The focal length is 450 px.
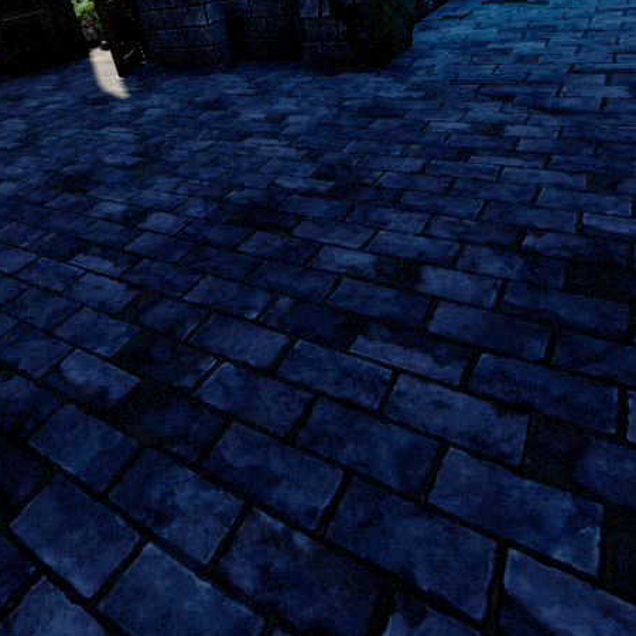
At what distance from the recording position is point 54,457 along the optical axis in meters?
1.30

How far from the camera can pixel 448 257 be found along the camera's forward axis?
185cm

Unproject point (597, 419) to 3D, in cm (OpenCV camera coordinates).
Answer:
(72, 26, 127)

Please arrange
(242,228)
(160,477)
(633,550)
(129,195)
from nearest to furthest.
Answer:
1. (633,550)
2. (160,477)
3. (242,228)
4. (129,195)

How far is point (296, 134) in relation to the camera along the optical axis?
3.04 meters

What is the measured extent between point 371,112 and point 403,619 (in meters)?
3.05

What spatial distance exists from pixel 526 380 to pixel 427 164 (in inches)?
59.2

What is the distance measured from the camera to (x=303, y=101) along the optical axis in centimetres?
357

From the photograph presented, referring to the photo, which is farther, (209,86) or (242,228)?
(209,86)

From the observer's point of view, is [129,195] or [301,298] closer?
[301,298]

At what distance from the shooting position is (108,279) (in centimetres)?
197

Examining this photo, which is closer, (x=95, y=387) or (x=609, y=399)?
(x=609, y=399)

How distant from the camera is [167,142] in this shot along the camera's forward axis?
3227 millimetres

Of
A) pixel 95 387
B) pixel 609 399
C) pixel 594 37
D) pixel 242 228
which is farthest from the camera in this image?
pixel 594 37

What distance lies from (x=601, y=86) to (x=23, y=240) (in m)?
3.73

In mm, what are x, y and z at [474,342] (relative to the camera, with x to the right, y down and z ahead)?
(492, 75, 1502)

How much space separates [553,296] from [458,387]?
21.5 inches

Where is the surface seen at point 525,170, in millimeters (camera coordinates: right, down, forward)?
(1017, -740, 2323)

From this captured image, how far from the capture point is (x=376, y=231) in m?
2.05

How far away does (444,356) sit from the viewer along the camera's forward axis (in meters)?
1.47

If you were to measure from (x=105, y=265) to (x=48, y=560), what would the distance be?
1.34 meters

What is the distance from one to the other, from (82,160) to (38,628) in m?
3.06

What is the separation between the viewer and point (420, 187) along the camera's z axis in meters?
2.30
